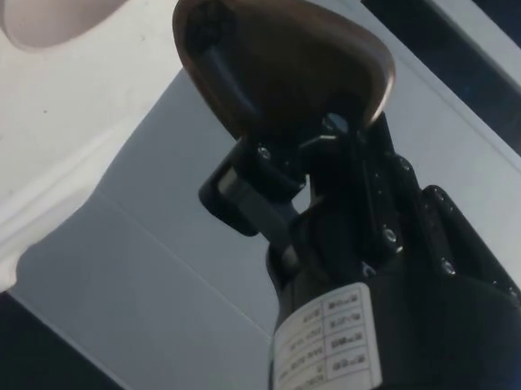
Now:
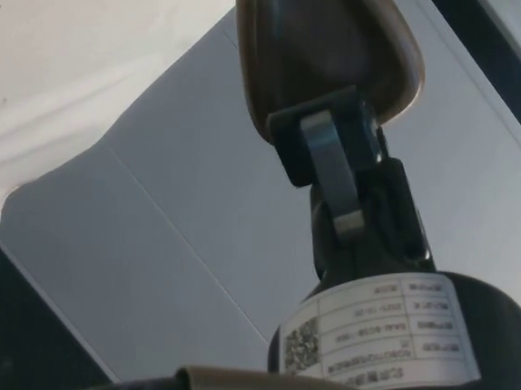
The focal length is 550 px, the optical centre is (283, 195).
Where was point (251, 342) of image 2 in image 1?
[264, 346]
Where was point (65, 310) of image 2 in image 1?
[90, 349]
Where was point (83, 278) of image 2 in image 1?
[100, 318]
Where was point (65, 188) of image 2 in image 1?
[69, 239]
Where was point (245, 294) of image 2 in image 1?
[250, 303]
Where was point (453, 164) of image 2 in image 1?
[412, 151]
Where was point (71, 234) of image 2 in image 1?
[82, 280]
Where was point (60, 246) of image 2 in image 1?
[74, 292]
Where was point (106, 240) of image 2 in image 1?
[115, 279]
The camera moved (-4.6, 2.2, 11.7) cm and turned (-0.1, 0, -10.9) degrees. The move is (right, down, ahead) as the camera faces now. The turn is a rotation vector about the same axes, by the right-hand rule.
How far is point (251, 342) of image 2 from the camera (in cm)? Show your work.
Match in image 1: (264, 346)
Lens distortion: small
Corrected for the turn = (264, 346) rotated by (0.1, 0, 10.9) degrees = (236, 339)
Parallax in x = 236 - 251 = -15 px
Pixels from centre = 236 - 283 = -47 px
Depth = (focal length * move right - pixels from centre * move ahead) / parallax = (550 * (-4.6) - (-47) * 11.7) / (-15) = (-2530 - (-549.9)) / (-15) = -1980.1 / (-15) = 132.0 cm
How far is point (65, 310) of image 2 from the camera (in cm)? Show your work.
Match in image 1: (90, 349)
Lens distortion: small
Corrected for the turn = (90, 349) rotated by (0.1, 0, 10.9) degrees = (65, 309)
Parallax in y = 309 - 310 = -1 px, too small to triangulate
Depth by eye ≈ 129.4 cm
